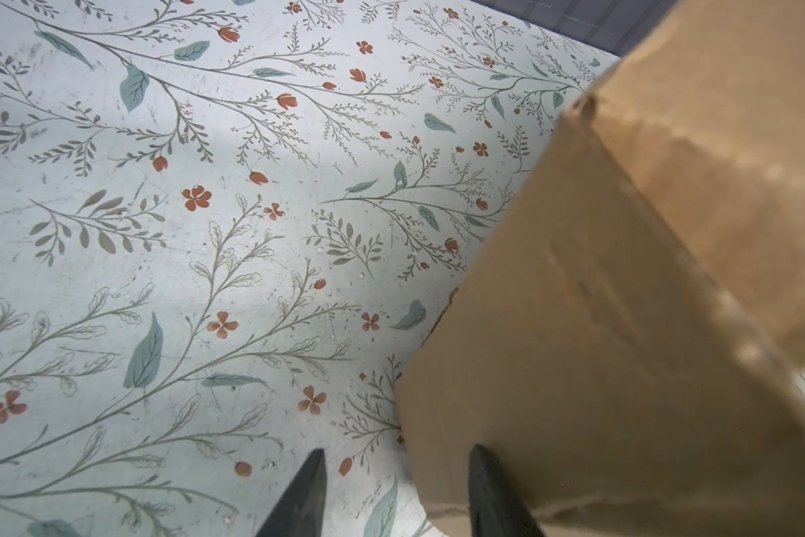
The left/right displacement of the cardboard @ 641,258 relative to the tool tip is 1.5 inches to the right.
